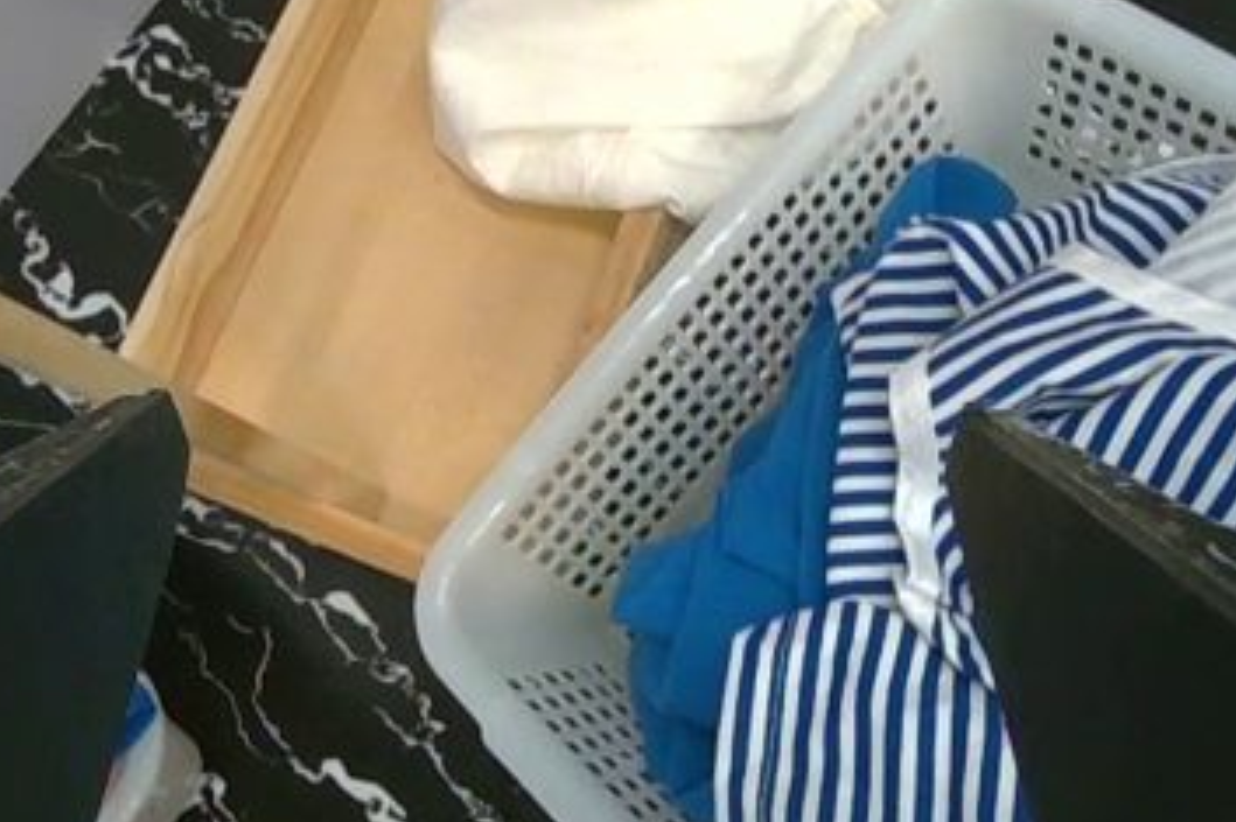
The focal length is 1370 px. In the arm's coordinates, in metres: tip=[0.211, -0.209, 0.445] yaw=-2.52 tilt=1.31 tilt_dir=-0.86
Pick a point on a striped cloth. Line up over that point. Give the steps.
Striped cloth: at (1139, 320)
Going straight down, the gripper lands at: (866, 712)
Offset right in the image ~ 0.091 m
Offset up in the image ~ 0.106 m
Image right, in the arm's axes = (cos(yaw), sin(yaw)) = (cos(-2.52), sin(-2.52)) = (-0.813, -0.582)
Image up, in the arm's axes = (-sin(yaw), cos(yaw)) = (0.582, -0.813)
Move = offset right * image right + offset up * image up = 0.091 * (-0.813, -0.582) + 0.106 * (0.582, -0.813) = (-0.012, -0.139) m
Goal = tip + move = (0.211, -0.209) + (-0.012, -0.139) = (0.199, -0.348) m
Length of the move = sqrt((-0.012)**2 + (-0.139)**2) = 0.140 m
Already lined up (within 0.02 m)? 0.140 >= 0.02, so no
